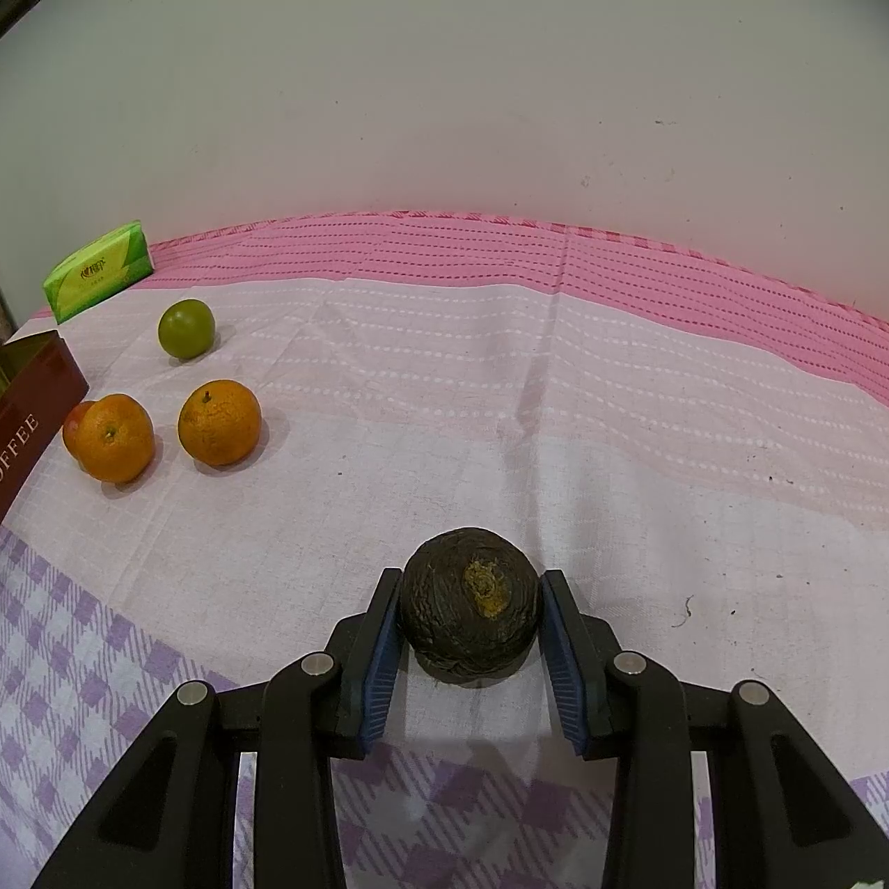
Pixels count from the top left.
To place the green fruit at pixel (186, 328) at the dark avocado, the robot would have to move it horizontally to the right in the image.
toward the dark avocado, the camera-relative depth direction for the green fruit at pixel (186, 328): closer
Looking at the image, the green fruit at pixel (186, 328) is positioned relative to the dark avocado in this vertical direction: up.
